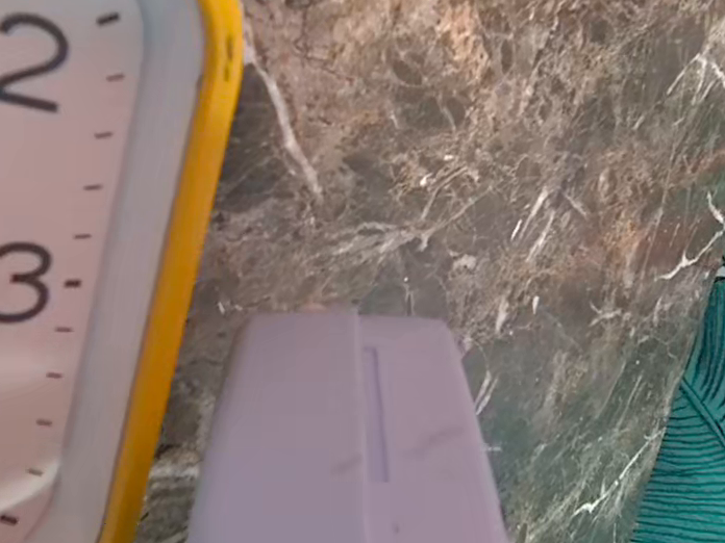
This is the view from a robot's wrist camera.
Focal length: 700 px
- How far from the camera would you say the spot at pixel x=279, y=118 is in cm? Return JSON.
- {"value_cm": 15.9}
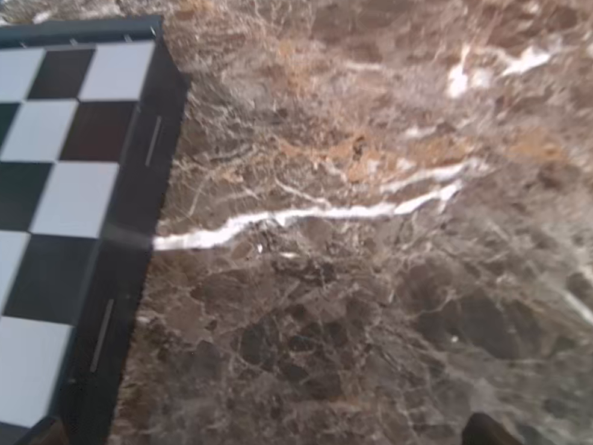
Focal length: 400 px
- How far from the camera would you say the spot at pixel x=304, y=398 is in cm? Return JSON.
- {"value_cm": 14.4}
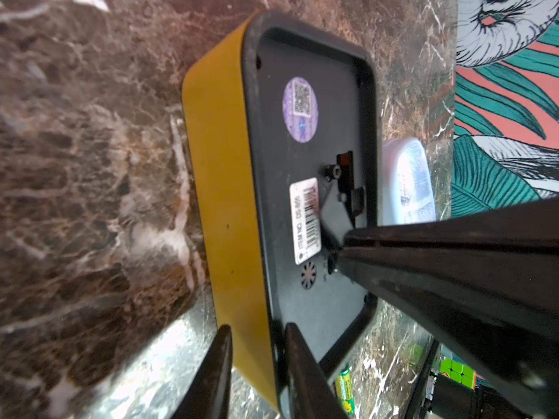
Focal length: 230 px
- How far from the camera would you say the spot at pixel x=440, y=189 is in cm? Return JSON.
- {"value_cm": 47.3}
